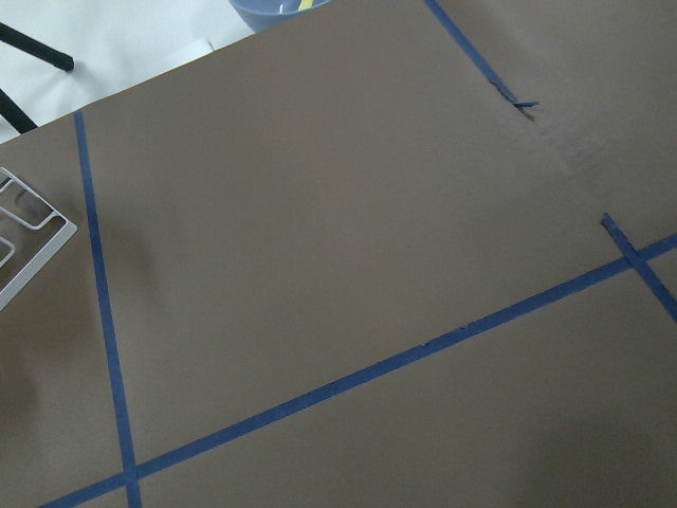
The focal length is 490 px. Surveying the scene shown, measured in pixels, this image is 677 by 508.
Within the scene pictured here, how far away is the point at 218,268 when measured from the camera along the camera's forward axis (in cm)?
41.2

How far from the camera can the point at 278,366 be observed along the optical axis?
36.8cm

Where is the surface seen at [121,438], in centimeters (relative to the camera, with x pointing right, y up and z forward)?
(-16.3, -13.6, 36.6)

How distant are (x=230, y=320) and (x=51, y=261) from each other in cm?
19.0

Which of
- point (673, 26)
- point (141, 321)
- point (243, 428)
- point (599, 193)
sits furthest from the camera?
point (673, 26)

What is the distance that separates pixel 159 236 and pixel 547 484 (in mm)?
356

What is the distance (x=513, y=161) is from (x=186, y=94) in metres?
0.328

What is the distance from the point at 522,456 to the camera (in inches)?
12.37

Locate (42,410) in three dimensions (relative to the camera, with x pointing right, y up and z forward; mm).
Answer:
(-235, -121, 388)

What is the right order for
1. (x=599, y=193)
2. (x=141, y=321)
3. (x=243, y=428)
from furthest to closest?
1. (x=141, y=321)
2. (x=599, y=193)
3. (x=243, y=428)

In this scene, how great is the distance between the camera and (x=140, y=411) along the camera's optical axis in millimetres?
373

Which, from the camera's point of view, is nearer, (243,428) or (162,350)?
(243,428)

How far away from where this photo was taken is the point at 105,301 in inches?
16.50

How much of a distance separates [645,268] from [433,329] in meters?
0.156

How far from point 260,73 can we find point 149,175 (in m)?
0.151

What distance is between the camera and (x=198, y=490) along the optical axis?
1.121ft

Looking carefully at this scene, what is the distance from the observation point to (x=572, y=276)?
1.168 feet

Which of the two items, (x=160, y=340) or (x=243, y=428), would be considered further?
(x=160, y=340)

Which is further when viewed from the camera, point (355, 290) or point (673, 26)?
point (673, 26)

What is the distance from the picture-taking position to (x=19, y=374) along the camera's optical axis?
0.405 metres

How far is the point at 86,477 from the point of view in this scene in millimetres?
360

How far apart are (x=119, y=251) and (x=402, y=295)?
0.837ft

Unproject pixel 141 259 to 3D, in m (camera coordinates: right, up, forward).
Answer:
(-0.173, -0.003, 0.430)
